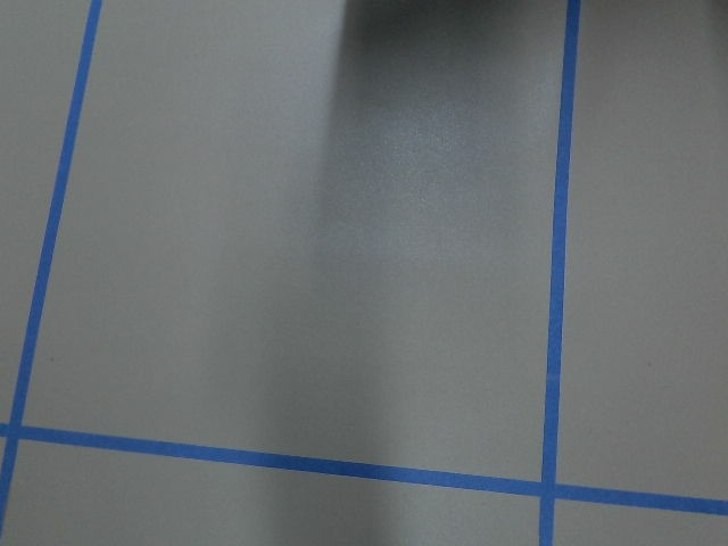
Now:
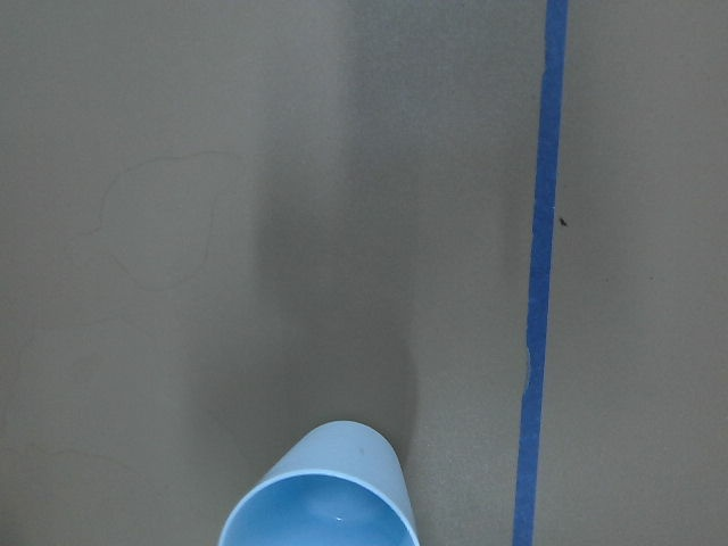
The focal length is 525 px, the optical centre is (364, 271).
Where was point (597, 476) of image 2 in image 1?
out of view
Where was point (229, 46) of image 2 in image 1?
[317, 515]
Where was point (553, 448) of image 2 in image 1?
out of view
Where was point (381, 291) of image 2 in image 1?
out of view
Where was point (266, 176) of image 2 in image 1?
out of view
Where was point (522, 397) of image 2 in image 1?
out of view
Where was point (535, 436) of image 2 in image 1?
out of view
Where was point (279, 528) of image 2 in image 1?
out of view
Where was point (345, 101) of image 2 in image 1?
out of view
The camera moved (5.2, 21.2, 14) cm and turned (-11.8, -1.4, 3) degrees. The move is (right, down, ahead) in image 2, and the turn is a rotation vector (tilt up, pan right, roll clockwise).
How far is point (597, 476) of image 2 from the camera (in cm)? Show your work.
In image 1: out of view, so can't triangulate
Estimated depth ~ 26.5 cm
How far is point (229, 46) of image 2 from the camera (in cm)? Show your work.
In image 1: (317, 515)
Lens distortion: small
Without the rotation = (317, 515) rotated by (11.8, 1.4, -3) degrees = (342, 395)
Shift in y = 395 - 46 = 349 px
Pixels from centre = 395 - 271 = 124 px
Depth = (focal length * move down - pixels from centre * move ahead) / shift = (525 * 21.2 - 124 * 14) / 349 = (11130 - 1736) / 349 = 9394 / 349 = 26.9 cm
